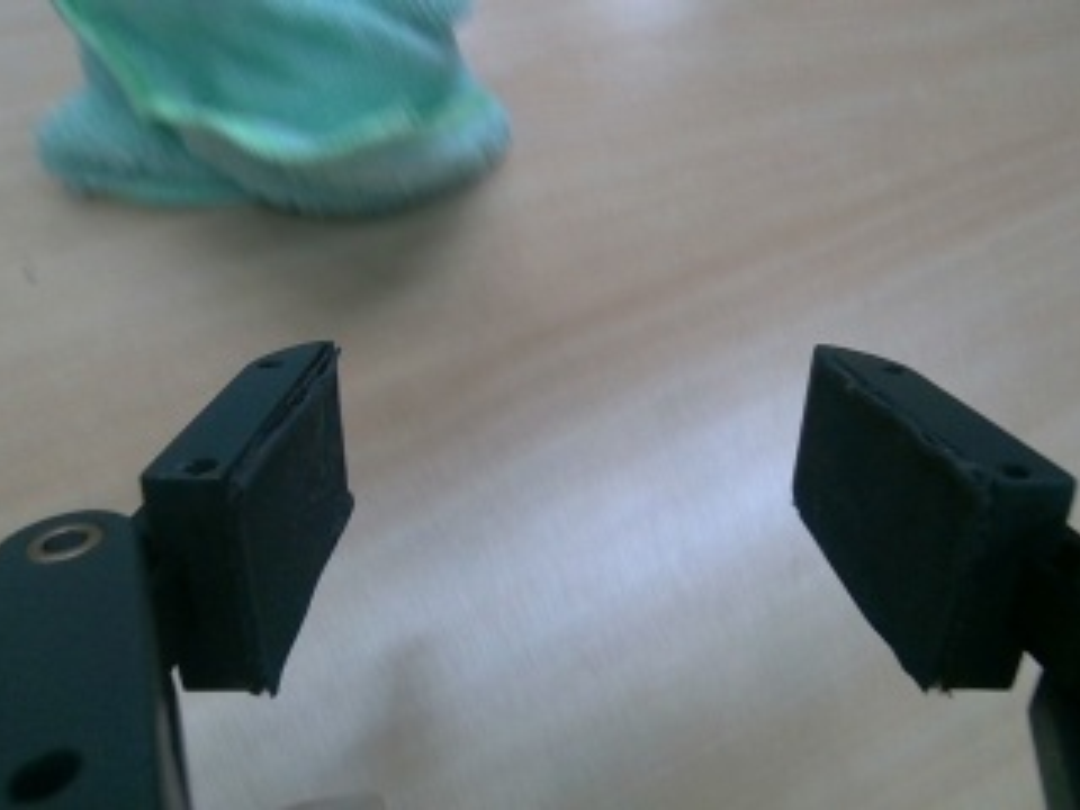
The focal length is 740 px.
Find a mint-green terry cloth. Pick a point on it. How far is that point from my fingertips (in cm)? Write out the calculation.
Where the fingertips would meet: at (558, 373), depth ≈ 10.8 cm
Mint-green terry cloth: at (305, 106), depth ≈ 18.0 cm
Forward = object depth - fingertip depth = 18.0 - 10.8 = 7.2 cm
Right of the fingertips ≈ -5.9 cm
Down from the fingertips ≈ -6.9 cm
Total distance = √(forward² + right² + down²) = √(7.2² + (-5.9)² + (-6.9)²) = 11.6 cm
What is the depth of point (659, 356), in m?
0.181
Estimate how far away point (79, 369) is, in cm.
17.4
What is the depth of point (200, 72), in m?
0.179
